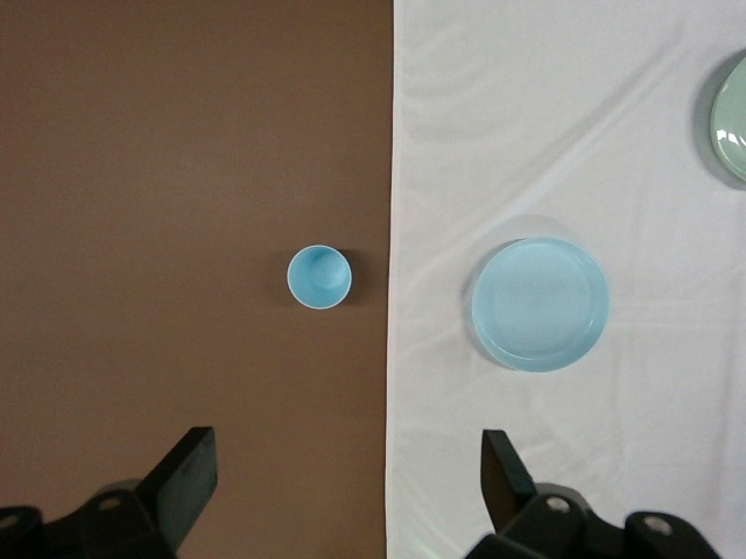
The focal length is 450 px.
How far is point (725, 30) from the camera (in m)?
0.575
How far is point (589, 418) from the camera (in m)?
0.644
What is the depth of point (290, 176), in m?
0.606
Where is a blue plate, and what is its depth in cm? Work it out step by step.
Pixel: (540, 303)
Endpoints: (472, 304), (609, 304)
Apparent size = 609 − 472 = 137 px
Real size ≈ 18.7 cm
Depth = focal length × real size / apparent size = 450 × 18.7 / 137 = 61.4 cm
